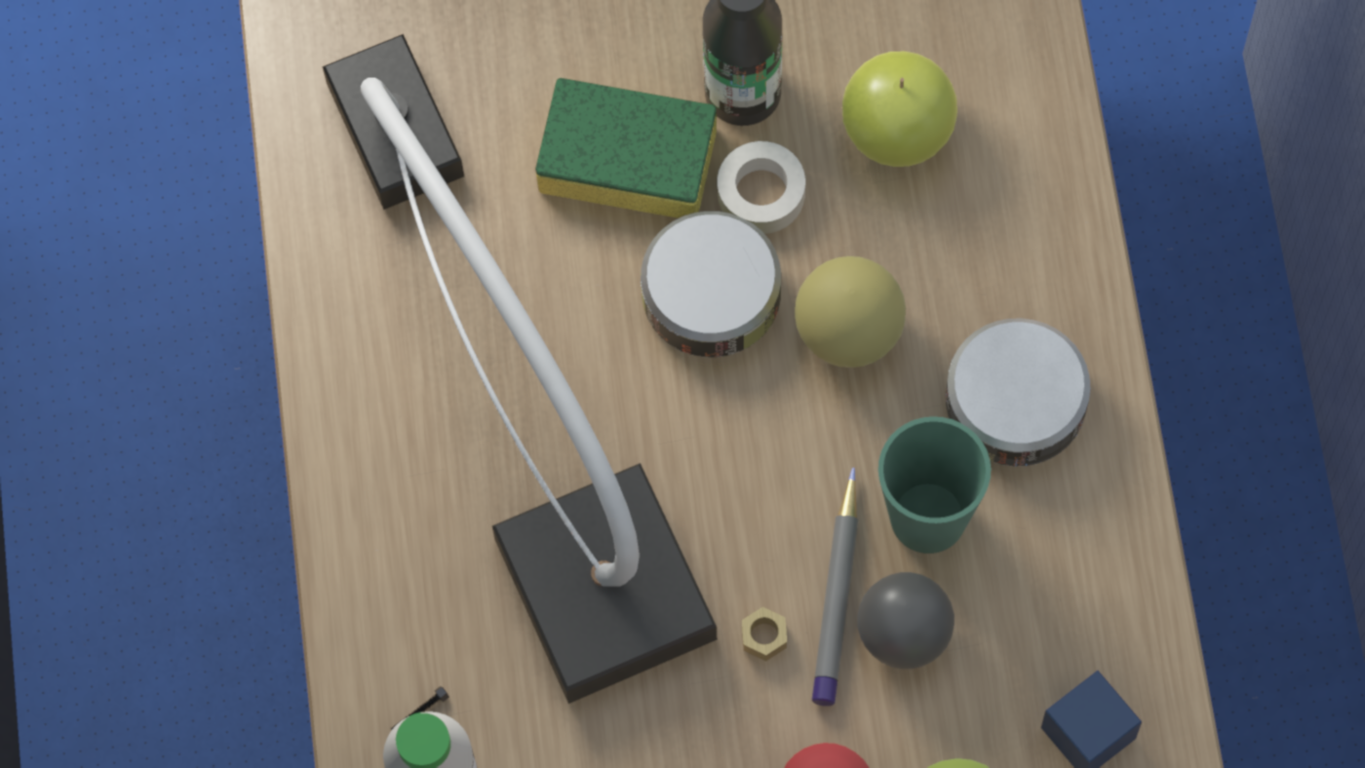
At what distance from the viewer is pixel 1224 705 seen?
2.881m

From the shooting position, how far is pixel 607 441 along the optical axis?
2.296 m

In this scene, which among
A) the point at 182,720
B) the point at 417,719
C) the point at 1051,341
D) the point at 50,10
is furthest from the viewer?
the point at 50,10

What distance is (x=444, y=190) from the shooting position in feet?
7.248

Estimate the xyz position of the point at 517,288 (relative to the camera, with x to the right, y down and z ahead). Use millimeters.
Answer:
(-101, -58, 2332)

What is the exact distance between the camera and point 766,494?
2.282 metres

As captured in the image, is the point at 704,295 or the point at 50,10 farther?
the point at 50,10

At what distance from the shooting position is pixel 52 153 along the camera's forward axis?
10.036 ft

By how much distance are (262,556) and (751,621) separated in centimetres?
78.6

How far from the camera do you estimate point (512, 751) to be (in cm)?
223.0

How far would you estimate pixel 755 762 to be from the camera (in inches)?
87.59

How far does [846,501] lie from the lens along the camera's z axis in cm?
226.8

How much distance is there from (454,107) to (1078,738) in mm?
560

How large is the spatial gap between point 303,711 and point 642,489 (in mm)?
718

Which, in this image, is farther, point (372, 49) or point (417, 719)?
point (372, 49)

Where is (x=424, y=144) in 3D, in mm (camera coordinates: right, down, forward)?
(-158, -147, 2334)

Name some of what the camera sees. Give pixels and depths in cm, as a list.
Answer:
- can [711,284]: 229.3 cm
- block [1091,723]: 218.8 cm

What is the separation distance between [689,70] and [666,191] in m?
0.103
